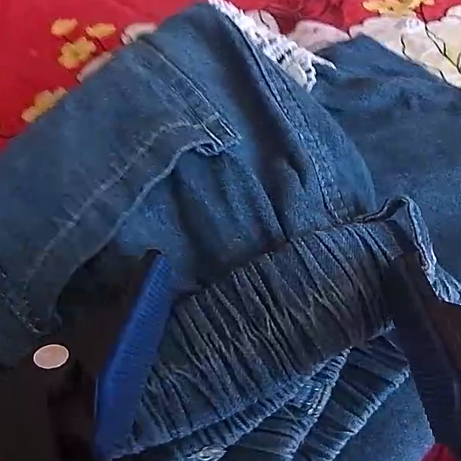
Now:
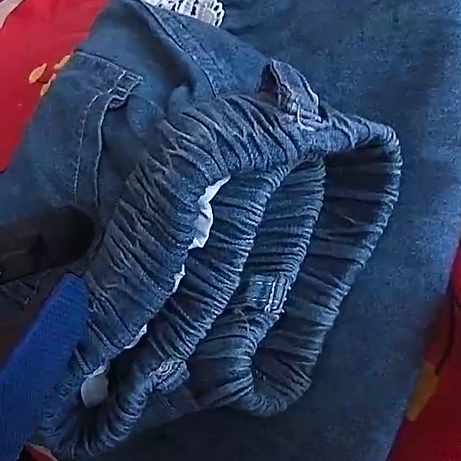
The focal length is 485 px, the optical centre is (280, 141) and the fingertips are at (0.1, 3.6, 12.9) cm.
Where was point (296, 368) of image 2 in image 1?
out of view
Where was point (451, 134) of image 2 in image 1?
out of view
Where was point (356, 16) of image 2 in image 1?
[450, 156]
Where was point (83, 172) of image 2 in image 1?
[126, 182]
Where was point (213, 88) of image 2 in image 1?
[321, 184]
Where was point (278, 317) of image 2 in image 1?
[316, 419]
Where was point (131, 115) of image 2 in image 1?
[229, 183]
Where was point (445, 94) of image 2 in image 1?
out of view
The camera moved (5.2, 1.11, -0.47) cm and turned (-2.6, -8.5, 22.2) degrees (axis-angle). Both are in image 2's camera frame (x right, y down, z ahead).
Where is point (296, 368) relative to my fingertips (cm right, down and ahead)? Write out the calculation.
In image 1: out of view, so can't triangulate
Depth by eye ≈ 11.5 cm
Right of the camera ≈ 0.4 cm
Down from the camera ≈ 5.9 cm
From the fingertips = (right, down, depth) - fingertips = (0.4, 5.9, 11.5) - (0.1, 3.6, 12.9) = (0.3, 2.3, -1.4) cm
Would closing now pinch that exact spot? maybe
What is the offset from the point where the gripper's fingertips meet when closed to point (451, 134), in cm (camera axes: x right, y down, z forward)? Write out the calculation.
In image 1: out of view, so can't triangulate
Depth by eye ≈ 13.5 cm
Right of the camera ≈ 5.0 cm
Down from the camera ≈ -0.2 cm
From the fingertips = (right, down, depth) - fingertips = (5.0, -0.2, 13.5) - (0.1, 3.6, 12.9) = (4.9, -3.8, 0.6) cm
Would closing now pinch that exact spot? no
